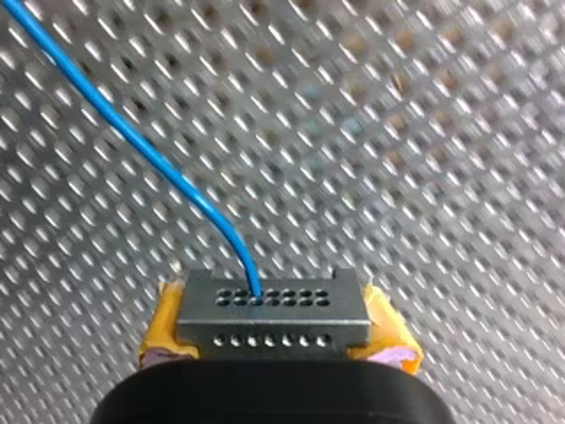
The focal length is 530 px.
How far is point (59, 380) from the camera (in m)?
0.380
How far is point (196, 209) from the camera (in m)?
0.283
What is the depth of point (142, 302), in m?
0.329
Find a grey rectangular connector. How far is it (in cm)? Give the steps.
Position in the image: (301, 322)
Opposite edges: (179, 314), (368, 314)
Span in pixels = 368 - 179 = 189 px
Actual span ~ 4.0 cm
Distance from the camera = focal length * actual span / span in pixels = 530 * 4.0 / 189 = 11.2 cm
